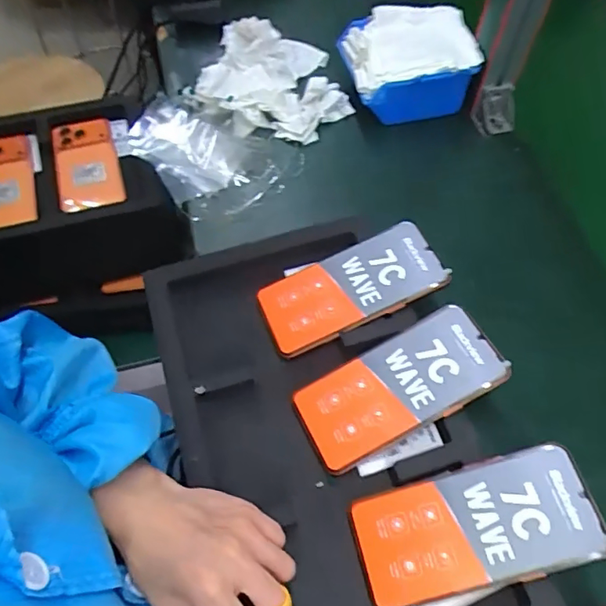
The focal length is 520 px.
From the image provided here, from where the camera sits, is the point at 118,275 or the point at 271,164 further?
the point at 118,275

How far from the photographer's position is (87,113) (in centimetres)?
68.8

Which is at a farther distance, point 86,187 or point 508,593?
point 86,187

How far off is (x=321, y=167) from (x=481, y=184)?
0.565 ft

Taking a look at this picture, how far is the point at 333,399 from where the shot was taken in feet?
1.39

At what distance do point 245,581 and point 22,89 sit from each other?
1.07 metres

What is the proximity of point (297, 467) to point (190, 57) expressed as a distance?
0.52 meters

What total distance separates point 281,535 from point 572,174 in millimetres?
1473

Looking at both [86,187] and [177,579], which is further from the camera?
[86,187]

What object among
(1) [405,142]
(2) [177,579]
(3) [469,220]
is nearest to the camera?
(2) [177,579]

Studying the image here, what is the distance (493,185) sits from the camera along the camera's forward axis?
1.808 feet

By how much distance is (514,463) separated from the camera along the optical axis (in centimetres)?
37.6

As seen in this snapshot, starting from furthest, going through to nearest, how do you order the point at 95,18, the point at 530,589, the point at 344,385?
1. the point at 95,18
2. the point at 344,385
3. the point at 530,589

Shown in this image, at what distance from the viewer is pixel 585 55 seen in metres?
1.13

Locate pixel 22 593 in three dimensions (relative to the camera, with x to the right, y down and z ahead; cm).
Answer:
(-12.9, 13.3, 24.0)

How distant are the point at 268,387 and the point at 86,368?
0.15 m

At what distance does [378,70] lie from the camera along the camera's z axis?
1.901ft

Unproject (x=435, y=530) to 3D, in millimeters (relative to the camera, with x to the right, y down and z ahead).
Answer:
(94, 161, 370)

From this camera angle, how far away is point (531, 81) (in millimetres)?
1237

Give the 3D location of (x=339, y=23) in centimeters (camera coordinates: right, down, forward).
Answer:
(5.7, -43.5, 81.2)

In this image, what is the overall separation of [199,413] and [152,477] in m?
0.07

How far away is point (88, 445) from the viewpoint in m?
0.34

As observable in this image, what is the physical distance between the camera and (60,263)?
685 mm
